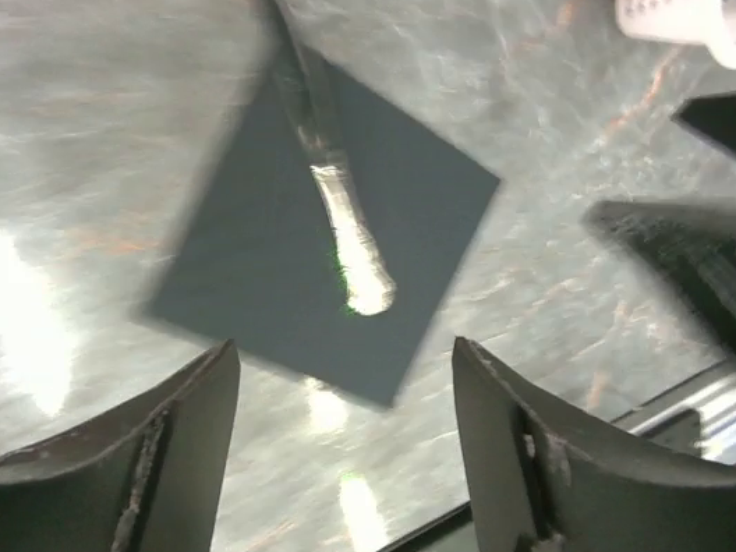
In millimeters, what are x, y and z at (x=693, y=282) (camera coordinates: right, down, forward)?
(123, 2, 209)

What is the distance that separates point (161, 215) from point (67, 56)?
0.323 ft

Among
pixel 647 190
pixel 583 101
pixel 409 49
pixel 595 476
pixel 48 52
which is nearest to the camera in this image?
pixel 595 476

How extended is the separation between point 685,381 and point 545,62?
36.3cm

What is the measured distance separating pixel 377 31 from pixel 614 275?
30.0 cm

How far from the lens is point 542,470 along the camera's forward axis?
0.09m

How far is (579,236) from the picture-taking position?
18.52 inches

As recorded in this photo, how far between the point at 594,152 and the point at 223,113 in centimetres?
30.4

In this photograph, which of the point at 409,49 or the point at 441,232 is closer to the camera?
the point at 409,49

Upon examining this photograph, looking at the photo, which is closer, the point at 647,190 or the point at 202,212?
the point at 202,212

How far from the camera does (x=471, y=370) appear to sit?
13.6cm

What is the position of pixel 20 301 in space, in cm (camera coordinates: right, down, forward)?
(-20.0, 1.5, 30.5)

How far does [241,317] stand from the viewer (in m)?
0.36

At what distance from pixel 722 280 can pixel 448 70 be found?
252mm

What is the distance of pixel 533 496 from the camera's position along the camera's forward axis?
0.09 metres

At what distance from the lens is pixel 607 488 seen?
64 millimetres

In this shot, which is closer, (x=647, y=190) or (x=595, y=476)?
(x=595, y=476)

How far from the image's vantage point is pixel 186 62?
0.32 m

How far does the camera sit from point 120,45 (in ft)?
1.00

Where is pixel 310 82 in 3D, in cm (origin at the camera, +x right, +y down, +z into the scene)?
(-3.7, -12.4, 35.2)

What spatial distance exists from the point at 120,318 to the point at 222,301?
6.3cm

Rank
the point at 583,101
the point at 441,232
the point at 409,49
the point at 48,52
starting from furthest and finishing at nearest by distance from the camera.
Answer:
the point at 583,101 > the point at 441,232 > the point at 409,49 > the point at 48,52

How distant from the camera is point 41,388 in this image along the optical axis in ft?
1.04
